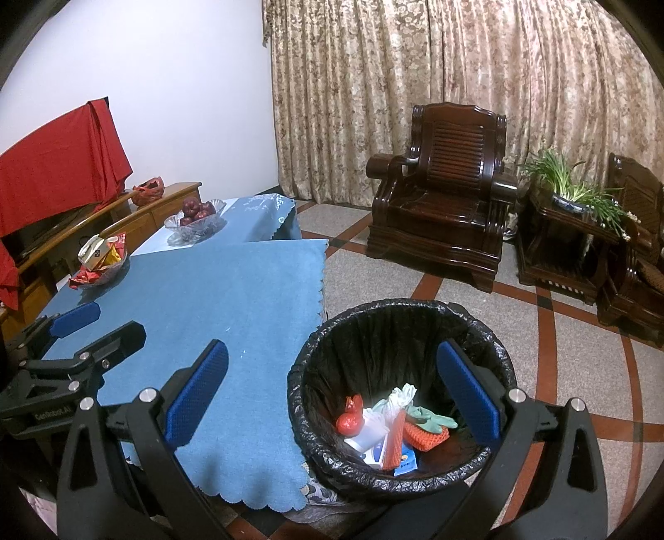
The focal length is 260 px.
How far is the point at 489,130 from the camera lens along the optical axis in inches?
50.81

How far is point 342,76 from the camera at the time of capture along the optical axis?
178.5cm

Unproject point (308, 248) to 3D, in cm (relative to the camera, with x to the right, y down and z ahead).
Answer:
(-7.1, -6.5, 70.0)

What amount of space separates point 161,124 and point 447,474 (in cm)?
232.9

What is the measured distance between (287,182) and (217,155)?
0.921 metres

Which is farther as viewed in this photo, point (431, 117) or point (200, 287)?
point (431, 117)

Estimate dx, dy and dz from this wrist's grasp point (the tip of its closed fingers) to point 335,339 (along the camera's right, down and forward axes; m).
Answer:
(0.001, 0.080, 0.297)

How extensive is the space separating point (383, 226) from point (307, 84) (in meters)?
1.716

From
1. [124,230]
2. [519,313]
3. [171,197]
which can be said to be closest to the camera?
[519,313]

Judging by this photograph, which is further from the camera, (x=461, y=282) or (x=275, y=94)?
(x=275, y=94)

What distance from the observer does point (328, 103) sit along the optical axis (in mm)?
1986

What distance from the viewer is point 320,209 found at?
240.5cm

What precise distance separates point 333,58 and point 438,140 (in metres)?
1.258

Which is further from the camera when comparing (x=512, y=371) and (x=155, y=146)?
(x=155, y=146)

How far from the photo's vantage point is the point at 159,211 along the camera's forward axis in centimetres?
134.2

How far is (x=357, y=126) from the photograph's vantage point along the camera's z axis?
200.3 cm

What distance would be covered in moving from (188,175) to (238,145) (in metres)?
0.615

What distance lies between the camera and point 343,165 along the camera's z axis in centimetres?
227.4

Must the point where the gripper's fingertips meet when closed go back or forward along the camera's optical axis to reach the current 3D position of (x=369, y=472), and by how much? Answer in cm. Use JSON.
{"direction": "forward", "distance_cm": 9.6}

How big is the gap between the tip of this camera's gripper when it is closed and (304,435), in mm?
222

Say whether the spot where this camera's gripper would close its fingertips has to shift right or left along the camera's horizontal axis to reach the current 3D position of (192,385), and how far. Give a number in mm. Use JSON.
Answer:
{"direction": "left", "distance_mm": 52}

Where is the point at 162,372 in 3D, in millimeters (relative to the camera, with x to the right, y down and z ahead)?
(-326, 192, 378)

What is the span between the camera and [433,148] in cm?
156.5

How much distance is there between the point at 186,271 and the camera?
0.673 m

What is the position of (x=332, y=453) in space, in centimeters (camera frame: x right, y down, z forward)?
(-0.2, 21.8, 24.9)

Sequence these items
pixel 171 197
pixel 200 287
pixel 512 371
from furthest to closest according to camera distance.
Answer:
pixel 171 197 > pixel 200 287 > pixel 512 371

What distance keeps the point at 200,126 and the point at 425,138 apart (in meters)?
1.826
